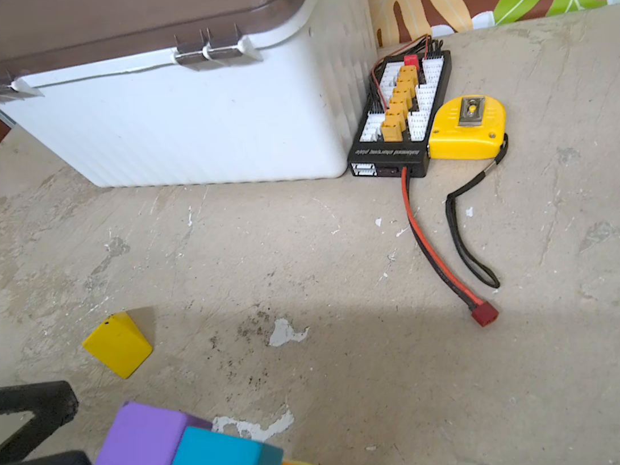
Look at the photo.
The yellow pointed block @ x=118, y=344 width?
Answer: 0.042 metres
